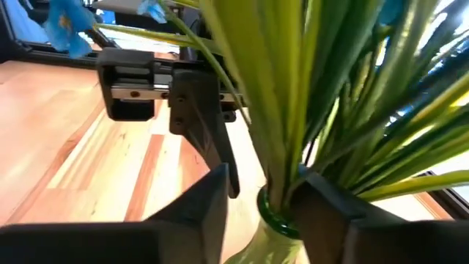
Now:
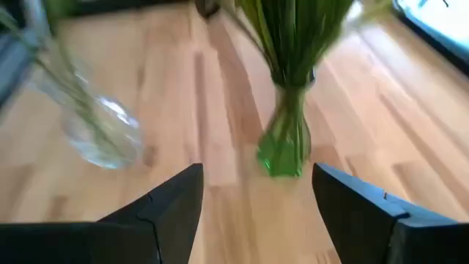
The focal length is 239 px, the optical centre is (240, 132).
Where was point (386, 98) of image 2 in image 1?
hidden
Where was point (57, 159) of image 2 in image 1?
out of view
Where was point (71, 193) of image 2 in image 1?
out of view
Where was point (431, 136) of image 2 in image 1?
out of view
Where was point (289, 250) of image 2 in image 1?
out of view
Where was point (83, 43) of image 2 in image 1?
[20, 86]
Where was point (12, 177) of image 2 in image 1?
out of view
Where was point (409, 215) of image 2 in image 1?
on the gripper
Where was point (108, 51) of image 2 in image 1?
[45, 103]
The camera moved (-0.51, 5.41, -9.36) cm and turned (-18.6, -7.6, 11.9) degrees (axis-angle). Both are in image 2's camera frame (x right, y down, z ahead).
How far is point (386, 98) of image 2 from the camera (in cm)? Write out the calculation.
In image 1: hidden, so can't triangulate
Estimated depth ~ 35.4 cm
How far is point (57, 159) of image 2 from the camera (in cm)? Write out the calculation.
In image 1: out of view, so can't triangulate
Estimated depth ~ 32.1 cm
